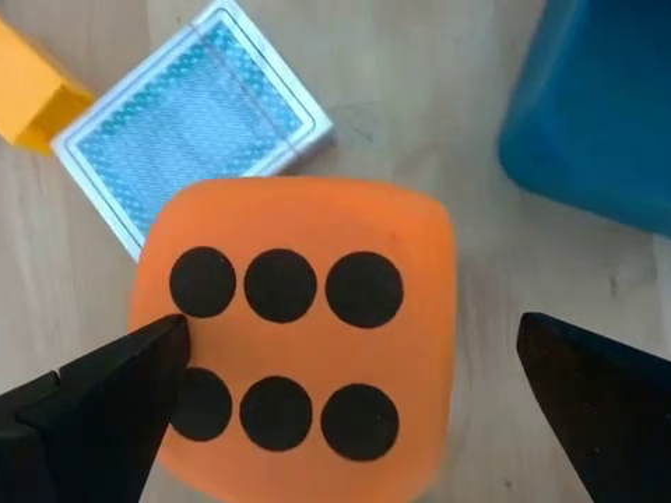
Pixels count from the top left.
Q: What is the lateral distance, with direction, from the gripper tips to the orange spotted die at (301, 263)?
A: 12 mm to the left, approximately.
